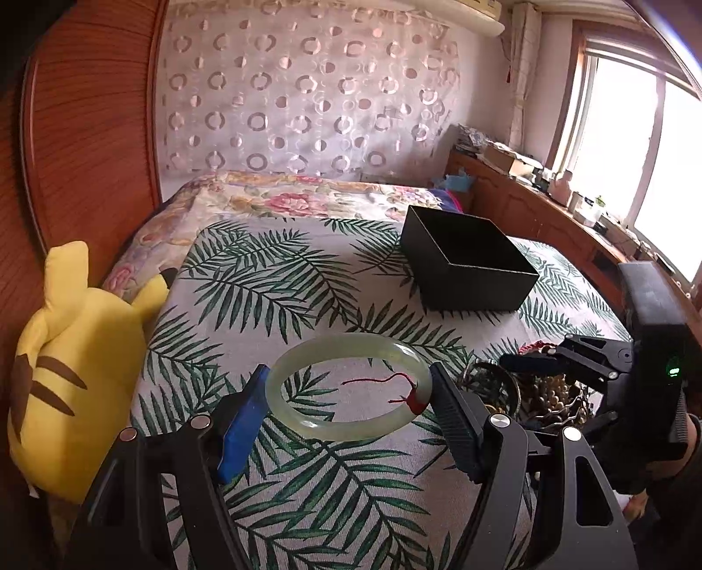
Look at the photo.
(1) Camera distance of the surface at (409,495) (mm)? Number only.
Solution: 131
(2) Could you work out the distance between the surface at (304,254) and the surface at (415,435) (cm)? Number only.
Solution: 22.1
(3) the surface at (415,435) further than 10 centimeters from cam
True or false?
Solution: True
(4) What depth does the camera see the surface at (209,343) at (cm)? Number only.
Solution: 19.3
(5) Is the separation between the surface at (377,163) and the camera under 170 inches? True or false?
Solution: True
